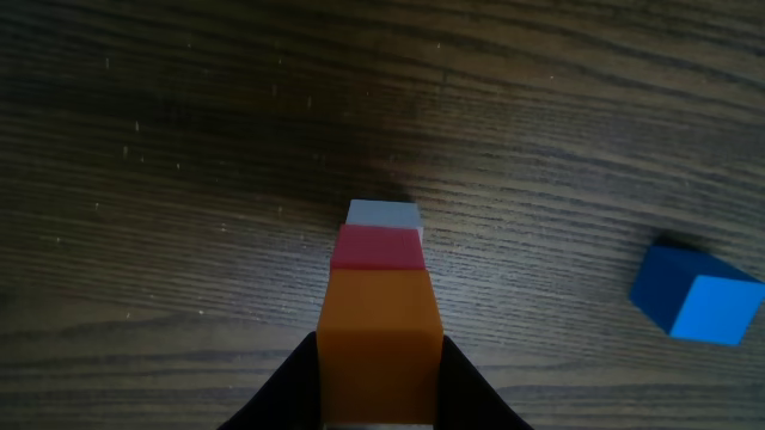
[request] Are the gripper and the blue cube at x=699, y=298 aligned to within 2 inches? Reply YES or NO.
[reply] NO
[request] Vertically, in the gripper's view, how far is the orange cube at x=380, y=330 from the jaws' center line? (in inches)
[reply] up 0.7
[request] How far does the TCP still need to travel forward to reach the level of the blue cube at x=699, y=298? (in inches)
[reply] 1.7
